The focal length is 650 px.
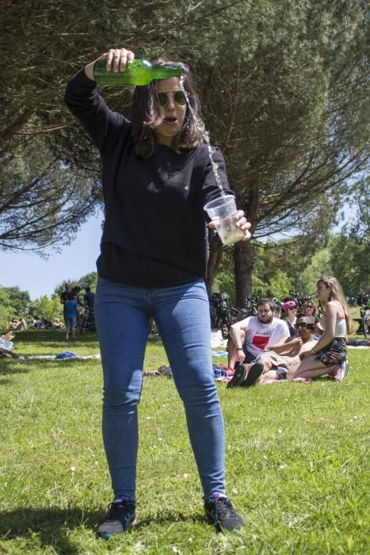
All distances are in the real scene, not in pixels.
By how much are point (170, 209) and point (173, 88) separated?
1.72ft

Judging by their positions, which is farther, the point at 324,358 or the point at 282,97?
the point at 282,97

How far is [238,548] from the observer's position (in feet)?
7.85

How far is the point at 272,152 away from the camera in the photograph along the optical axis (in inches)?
701

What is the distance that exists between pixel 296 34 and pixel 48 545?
14180 mm

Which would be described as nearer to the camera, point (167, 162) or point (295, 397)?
point (167, 162)

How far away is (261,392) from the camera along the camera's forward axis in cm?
686

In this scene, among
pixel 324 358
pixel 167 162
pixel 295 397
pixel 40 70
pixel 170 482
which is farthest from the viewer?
pixel 40 70

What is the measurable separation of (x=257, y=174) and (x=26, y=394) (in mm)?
12566

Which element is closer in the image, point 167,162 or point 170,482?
point 167,162

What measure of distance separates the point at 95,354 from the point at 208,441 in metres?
11.2

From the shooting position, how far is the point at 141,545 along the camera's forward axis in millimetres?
2480

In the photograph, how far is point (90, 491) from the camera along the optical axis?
129 inches

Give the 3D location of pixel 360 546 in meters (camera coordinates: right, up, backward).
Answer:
(0.65, -1.00, -2.39)

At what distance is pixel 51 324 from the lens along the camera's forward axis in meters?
49.5

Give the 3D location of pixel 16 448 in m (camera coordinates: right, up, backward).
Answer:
(-1.18, -1.19, -4.51)

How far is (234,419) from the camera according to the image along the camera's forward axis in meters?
5.19

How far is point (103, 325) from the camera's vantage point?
8.84 feet

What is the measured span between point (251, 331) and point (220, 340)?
921 centimetres

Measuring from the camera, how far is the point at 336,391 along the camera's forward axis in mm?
6844

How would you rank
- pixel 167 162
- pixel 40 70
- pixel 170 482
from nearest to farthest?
pixel 167 162 < pixel 170 482 < pixel 40 70

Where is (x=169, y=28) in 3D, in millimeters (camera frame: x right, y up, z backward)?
(-233, 3844, -10016)

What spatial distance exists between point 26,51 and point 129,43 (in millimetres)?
1551
